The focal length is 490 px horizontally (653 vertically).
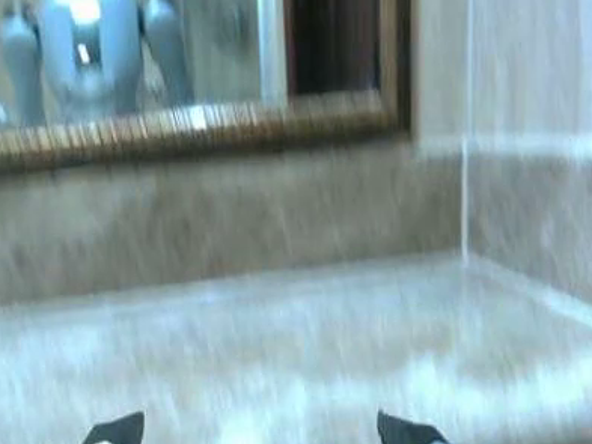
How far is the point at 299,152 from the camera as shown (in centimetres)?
68.1

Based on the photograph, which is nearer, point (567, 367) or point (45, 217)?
point (567, 367)

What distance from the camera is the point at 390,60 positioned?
0.684 metres

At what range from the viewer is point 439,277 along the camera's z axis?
650 mm

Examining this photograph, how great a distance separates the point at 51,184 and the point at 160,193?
0.466 feet

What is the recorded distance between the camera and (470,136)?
72.8 centimetres

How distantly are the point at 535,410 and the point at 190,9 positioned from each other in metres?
0.449

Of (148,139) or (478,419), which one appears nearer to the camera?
(478,419)

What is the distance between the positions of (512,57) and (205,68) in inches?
14.79

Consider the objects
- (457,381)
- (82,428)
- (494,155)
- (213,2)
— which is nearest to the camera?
(82,428)

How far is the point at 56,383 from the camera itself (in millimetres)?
420

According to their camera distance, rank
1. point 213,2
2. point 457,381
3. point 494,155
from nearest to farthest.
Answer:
1. point 457,381
2. point 213,2
3. point 494,155

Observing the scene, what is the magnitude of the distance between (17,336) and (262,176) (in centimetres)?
34.3

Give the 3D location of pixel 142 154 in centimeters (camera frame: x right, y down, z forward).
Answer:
(-20.4, -6.7, 63.4)

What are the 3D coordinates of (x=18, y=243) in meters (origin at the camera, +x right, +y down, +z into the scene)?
(-0.368, 0.020, 0.612)

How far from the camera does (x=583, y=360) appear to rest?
43.2 cm

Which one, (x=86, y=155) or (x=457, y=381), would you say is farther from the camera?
(x=86, y=155)

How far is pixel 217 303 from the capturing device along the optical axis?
598 mm

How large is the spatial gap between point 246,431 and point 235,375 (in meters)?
0.081

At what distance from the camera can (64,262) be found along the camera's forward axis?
2.053 ft

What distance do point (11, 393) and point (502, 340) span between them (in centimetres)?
44.8

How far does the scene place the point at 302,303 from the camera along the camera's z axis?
1.929ft

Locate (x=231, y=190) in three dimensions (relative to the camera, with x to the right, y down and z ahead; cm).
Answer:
(-9.0, -3.2, 66.5)
